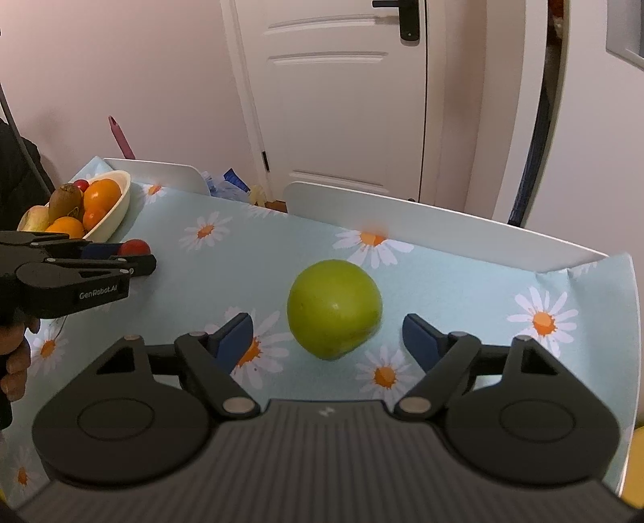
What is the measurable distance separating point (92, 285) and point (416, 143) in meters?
1.119

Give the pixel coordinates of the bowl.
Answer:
[116, 201]

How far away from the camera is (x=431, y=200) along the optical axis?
1.201m

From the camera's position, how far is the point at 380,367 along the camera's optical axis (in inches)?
6.44

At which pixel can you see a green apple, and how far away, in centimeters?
[334,308], 14.2 centimeters

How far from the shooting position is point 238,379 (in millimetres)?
166

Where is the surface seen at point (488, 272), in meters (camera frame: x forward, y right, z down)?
(0.198, 0.121, 0.019)

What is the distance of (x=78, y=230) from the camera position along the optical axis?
24.4 cm

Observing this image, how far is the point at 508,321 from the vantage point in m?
0.168

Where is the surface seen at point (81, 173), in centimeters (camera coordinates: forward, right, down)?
(35.7, -39.5, -12.0)

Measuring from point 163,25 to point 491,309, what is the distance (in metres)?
1.241

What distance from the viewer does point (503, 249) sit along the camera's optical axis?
0.630ft

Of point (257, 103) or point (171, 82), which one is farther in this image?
point (257, 103)

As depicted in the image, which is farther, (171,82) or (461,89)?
(171,82)

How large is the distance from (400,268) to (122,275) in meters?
0.195

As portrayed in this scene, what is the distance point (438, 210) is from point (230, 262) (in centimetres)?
16.7

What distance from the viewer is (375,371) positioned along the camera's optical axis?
16.3 centimetres

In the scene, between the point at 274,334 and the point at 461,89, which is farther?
the point at 461,89

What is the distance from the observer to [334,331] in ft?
0.467
